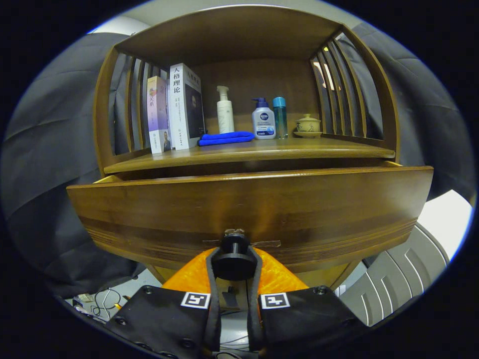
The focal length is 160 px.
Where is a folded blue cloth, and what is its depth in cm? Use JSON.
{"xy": [226, 138], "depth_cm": 38.0}
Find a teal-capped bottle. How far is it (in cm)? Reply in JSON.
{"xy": [279, 117], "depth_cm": 40.6}
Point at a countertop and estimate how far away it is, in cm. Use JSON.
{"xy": [314, 148], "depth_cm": 19.7}
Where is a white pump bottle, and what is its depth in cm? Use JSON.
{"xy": [225, 111], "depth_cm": 40.6}
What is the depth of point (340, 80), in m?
0.274
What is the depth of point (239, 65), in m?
0.414
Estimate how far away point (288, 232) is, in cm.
14.0
